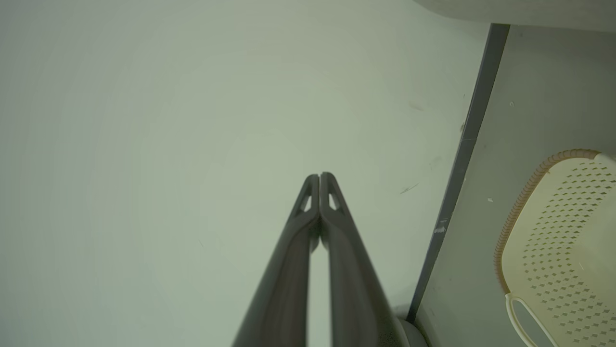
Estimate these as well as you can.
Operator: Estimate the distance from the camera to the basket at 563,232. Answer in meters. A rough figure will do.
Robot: about 0.37m
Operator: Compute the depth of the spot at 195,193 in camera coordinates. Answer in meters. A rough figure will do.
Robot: about 0.62m
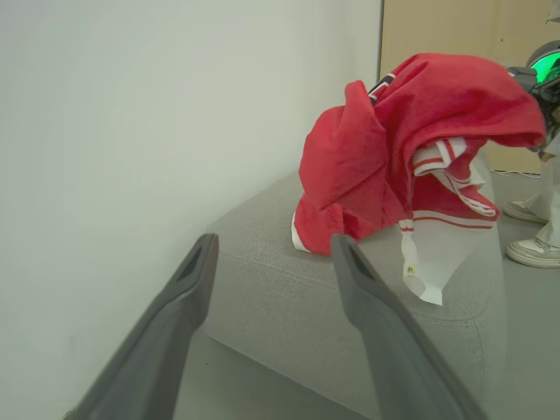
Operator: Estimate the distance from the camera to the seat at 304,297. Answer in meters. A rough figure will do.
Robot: about 0.43m
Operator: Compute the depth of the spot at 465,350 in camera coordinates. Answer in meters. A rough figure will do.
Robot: about 0.34m
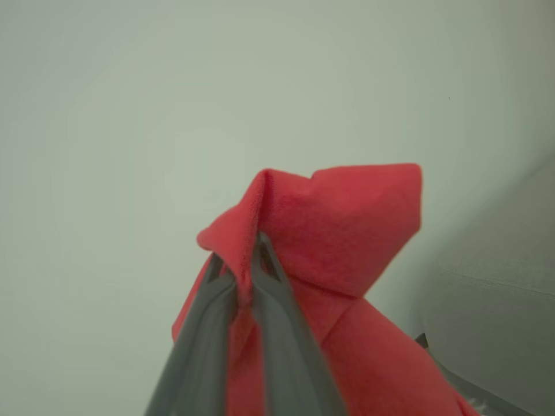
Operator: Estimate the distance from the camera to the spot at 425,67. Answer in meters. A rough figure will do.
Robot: about 0.66m
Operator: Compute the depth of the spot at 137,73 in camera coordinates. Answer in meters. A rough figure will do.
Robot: about 0.39m
